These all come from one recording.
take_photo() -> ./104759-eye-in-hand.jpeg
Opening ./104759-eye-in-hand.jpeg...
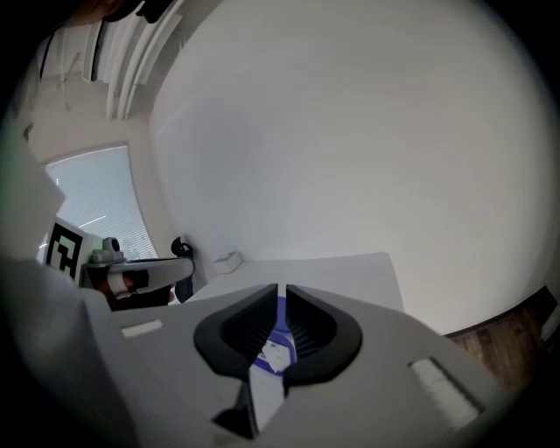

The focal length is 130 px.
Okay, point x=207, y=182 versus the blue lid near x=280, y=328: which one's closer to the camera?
the blue lid near x=280, y=328
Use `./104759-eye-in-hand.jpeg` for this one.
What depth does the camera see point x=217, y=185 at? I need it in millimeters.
approx. 632mm
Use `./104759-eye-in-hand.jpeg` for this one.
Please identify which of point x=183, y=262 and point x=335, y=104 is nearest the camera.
point x=183, y=262
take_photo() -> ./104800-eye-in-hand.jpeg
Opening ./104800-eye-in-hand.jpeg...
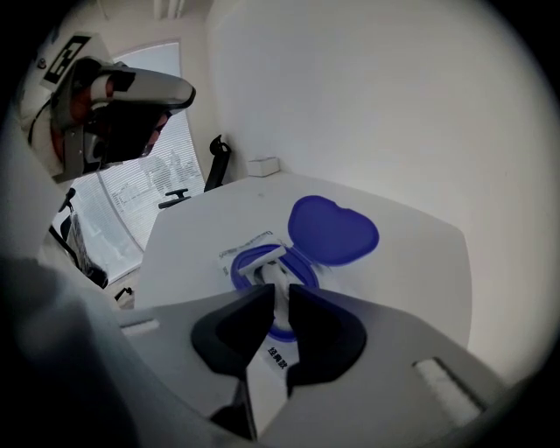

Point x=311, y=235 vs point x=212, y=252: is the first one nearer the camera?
yes
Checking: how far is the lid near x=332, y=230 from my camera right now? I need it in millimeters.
approx. 135mm
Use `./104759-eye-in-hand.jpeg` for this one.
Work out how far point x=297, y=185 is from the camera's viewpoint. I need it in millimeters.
approx. 443mm
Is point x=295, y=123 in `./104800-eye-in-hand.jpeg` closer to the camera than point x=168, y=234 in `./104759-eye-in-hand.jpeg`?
yes
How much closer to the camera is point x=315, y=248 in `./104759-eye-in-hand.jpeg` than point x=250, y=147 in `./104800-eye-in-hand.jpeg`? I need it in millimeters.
251mm
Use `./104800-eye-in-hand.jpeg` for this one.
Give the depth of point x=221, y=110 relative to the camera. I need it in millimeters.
approx. 840mm
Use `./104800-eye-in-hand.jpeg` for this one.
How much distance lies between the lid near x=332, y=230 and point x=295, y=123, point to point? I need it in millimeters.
approx. 484mm
